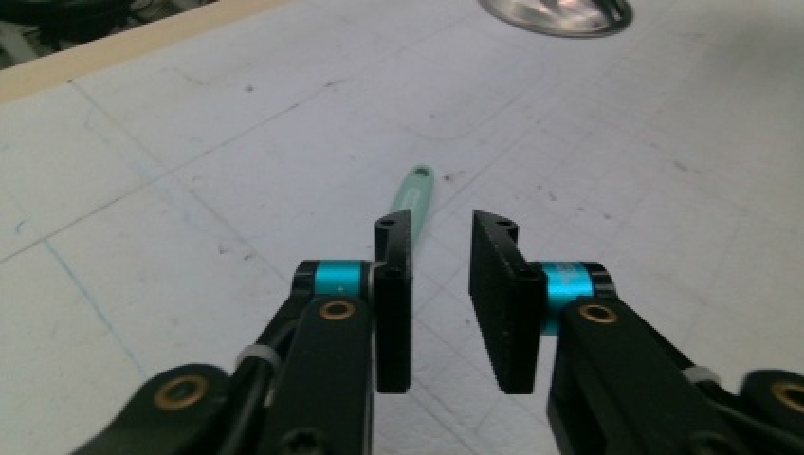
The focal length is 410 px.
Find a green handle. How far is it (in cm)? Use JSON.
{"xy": [414, 190], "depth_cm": 22.3}
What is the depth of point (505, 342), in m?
0.079
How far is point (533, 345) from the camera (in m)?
0.077
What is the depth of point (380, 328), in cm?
8.0
